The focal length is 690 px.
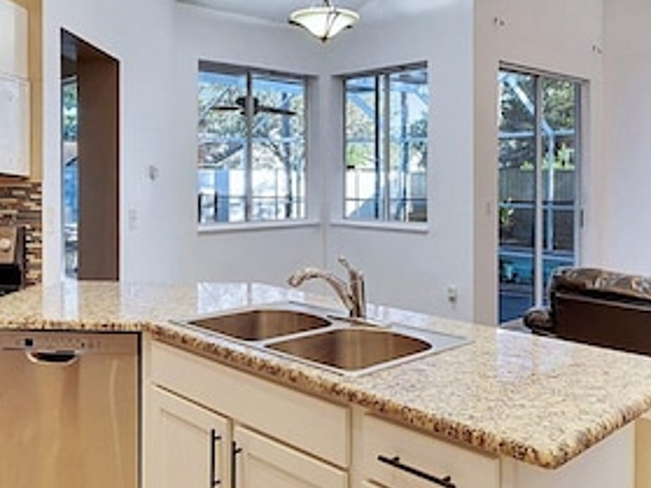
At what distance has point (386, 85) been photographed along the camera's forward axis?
235 inches

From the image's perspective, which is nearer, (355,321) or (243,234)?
(355,321)

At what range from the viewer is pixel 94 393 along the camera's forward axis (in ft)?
7.26

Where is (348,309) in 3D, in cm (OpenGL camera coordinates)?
(7, -19, -215)

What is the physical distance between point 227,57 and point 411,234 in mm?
2107

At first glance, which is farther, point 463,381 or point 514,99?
point 514,99

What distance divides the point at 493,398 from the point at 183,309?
1166 mm

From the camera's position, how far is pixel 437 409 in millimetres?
1395

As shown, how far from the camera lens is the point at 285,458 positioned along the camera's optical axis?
1.73 meters

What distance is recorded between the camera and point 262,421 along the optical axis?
1793 mm

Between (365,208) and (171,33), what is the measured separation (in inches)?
90.3

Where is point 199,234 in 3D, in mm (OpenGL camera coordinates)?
(-1026, 88, -5494)

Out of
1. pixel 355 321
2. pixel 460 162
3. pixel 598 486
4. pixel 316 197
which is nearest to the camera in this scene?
pixel 598 486

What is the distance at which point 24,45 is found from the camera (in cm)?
260

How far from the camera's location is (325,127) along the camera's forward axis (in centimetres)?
626

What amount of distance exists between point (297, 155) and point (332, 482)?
4916 millimetres

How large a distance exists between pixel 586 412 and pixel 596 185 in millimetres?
5628

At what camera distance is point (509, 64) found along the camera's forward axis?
541 centimetres

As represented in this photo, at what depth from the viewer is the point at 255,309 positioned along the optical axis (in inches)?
90.1

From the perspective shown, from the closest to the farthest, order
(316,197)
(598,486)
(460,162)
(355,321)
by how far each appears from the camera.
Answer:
(598,486) < (355,321) < (460,162) < (316,197)

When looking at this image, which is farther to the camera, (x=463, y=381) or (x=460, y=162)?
(x=460, y=162)

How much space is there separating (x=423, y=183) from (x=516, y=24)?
57.7 inches

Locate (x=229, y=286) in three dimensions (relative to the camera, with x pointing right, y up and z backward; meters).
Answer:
(-0.39, -0.16, -2.74)
